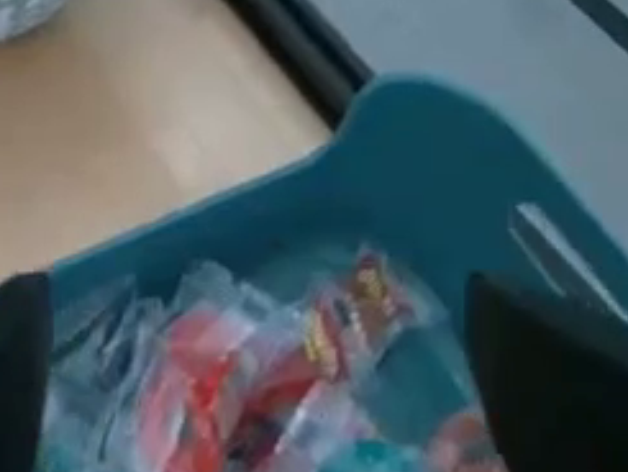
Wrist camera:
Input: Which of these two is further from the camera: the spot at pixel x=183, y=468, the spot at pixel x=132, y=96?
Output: the spot at pixel x=132, y=96
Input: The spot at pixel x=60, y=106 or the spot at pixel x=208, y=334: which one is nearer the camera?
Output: the spot at pixel x=208, y=334
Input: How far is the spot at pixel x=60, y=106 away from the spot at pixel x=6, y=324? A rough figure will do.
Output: approximately 235 millimetres
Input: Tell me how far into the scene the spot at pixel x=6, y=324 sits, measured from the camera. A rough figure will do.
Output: approximately 86 millimetres
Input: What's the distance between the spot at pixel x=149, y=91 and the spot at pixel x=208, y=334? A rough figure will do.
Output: approximately 121 millimetres
